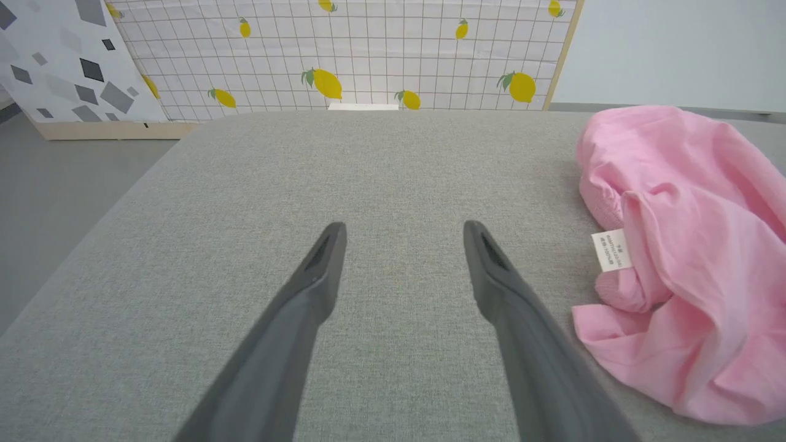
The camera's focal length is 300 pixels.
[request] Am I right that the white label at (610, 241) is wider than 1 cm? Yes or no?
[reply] yes
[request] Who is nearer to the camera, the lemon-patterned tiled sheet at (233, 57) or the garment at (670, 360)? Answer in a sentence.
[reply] Pretty sure it's the garment.
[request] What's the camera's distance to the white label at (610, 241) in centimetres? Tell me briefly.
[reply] Approximately 19.5 cm.
